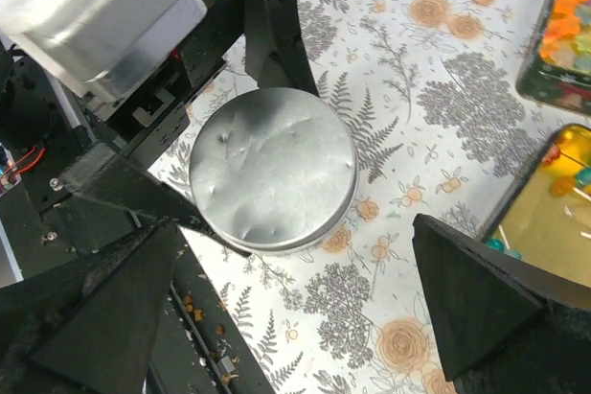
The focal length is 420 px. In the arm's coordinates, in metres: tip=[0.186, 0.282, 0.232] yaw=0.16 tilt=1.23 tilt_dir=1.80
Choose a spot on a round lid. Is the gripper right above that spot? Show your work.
Round lid: at (273, 157)
Spot straight below the gripper: (312, 246)
Error right in the picture ≈ -0.017 m
Error up in the picture ≈ 0.042 m
Picture right, in the arm's axes = (cos(yaw), sin(yaw)) = (cos(0.16), sin(0.16)) = (0.987, 0.159)
Picture up, in the arm's axes = (-sin(yaw), cos(yaw)) = (-0.159, 0.987)
Move = error right × picture right + error up × picture up = -0.017 × (0.987, 0.159) + 0.042 × (-0.159, 0.987) = (-0.023, 0.039) m
Goal = tip + move = (0.186, 0.282) + (-0.023, 0.039) = (0.163, 0.321) m
Length of the move = √((-0.023)² + 0.039²) = 0.045 m
Lined up (within 0.02 m)? 0.045 ≥ 0.02, so no
